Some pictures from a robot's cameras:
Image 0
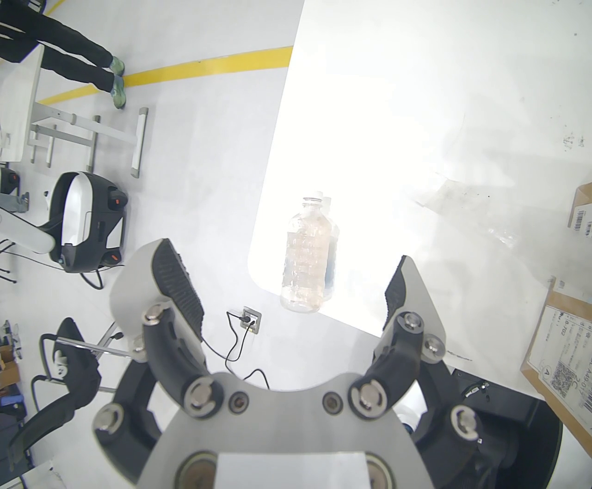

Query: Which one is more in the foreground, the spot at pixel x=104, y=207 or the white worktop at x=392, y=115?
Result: the white worktop at x=392, y=115
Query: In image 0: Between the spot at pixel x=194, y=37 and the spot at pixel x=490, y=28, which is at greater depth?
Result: the spot at pixel x=194, y=37
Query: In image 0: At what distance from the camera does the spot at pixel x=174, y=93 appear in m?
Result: 1.36 m
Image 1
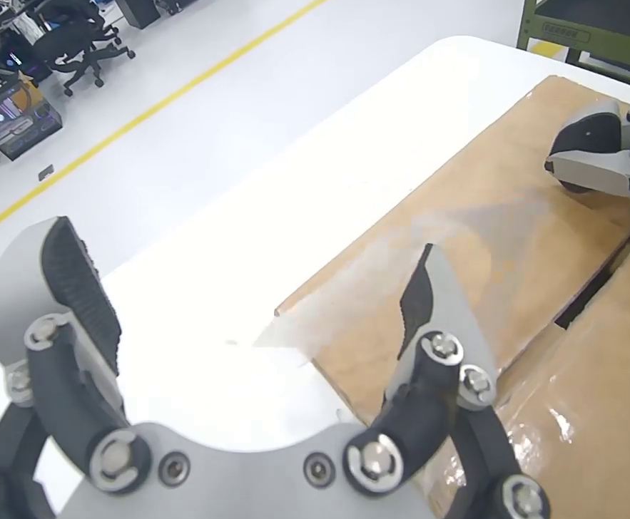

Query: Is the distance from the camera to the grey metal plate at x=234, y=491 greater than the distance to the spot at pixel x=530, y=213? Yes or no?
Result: no
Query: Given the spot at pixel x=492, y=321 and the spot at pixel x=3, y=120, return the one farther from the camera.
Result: the spot at pixel x=3, y=120
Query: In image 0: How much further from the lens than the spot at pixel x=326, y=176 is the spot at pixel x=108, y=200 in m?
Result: 1.09 m
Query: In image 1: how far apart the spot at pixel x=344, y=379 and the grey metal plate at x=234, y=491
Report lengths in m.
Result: 0.16 m
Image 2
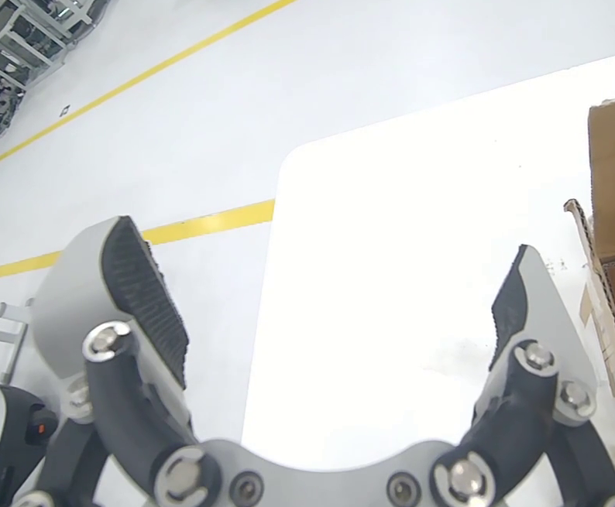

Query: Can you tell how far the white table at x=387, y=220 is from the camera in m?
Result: 0.53 m
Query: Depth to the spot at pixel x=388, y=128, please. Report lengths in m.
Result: 0.59 m
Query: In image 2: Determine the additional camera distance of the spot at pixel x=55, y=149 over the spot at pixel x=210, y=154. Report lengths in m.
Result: 1.15 m
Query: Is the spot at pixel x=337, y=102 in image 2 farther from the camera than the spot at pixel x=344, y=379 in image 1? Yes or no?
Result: yes
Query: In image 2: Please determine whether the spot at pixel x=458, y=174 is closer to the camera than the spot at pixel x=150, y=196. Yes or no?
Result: yes
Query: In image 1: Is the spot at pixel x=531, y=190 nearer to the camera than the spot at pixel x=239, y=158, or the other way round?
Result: the spot at pixel x=531, y=190
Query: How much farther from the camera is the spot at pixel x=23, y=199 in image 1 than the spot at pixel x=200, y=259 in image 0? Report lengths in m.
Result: 0.47 m
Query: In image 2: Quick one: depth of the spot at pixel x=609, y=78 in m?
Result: 0.42 m
